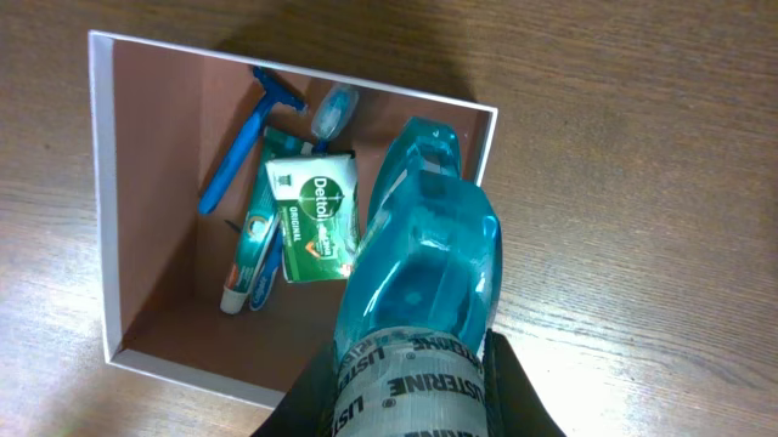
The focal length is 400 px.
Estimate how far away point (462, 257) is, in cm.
8.6
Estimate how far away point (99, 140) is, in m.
0.200
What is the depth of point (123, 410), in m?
0.378
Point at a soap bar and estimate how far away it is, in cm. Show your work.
Location: (311, 180)
Edge pixels: (281, 221), (357, 214)
Span in the image = sqrt((357 - 281)^2 + (221 - 214)^2) = 76 px
True span: about 4.9 cm
Distance = focal length * true span / span in the image = 400 * 4.9 / 76 = 25.8 cm
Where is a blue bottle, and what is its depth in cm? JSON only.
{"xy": [422, 290], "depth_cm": 8.2}
